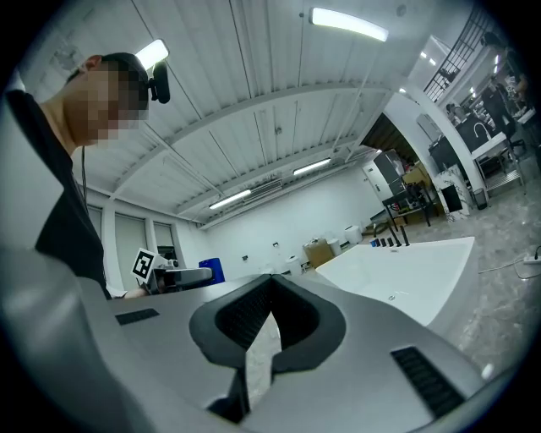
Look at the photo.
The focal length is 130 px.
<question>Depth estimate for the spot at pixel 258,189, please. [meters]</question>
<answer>3.749 meters</answer>
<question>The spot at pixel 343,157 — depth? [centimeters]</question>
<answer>400.1 centimeters</answer>
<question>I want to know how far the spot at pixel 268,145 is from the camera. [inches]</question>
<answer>96.3 inches</answer>
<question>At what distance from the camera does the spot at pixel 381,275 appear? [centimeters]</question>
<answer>109.4 centimeters</answer>
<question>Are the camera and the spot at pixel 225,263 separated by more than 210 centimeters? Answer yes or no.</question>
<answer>yes</answer>
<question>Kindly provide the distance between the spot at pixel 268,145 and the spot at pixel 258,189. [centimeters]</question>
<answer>151.2 centimeters</answer>
